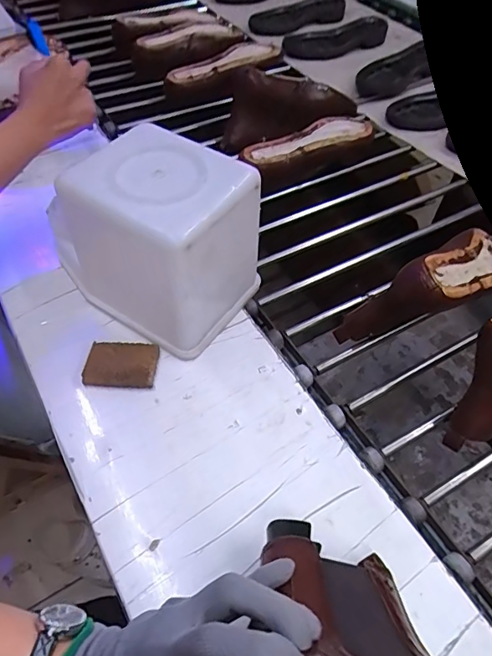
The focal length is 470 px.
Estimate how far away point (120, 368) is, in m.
0.475
